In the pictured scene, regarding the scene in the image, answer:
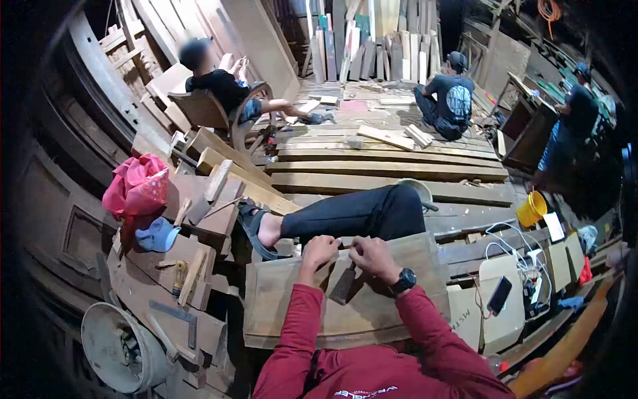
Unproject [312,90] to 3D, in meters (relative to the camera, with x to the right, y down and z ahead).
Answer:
(-0.205, -1.570, 2.738)

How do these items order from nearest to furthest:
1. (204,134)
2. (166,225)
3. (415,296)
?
(415,296)
(166,225)
(204,134)

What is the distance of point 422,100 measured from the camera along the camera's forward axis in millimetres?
1834

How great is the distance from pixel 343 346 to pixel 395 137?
1698 millimetres

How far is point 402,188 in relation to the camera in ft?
1.88

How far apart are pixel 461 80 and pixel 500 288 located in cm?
174.8

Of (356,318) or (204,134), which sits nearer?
(356,318)

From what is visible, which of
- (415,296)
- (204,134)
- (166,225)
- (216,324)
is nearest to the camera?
(415,296)

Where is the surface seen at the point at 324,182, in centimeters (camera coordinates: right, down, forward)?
(-1.0, -9.4, 141.4)

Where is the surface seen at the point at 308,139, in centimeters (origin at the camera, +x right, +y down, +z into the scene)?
(-15.7, -50.1, 175.8)

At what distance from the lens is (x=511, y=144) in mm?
1748

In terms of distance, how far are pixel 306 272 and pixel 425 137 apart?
1.74 meters

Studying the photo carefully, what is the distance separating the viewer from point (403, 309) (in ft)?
1.29

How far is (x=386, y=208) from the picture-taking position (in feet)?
1.88

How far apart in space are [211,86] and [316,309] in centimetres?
127.3

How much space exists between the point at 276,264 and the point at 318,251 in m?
0.15

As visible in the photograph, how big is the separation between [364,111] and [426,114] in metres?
0.73

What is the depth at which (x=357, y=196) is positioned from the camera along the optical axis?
0.58 meters

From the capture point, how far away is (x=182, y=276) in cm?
50.7

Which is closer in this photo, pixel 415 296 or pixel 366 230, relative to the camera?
pixel 415 296

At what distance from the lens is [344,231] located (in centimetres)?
58.4

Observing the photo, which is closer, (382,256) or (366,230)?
(382,256)

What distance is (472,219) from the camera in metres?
1.37
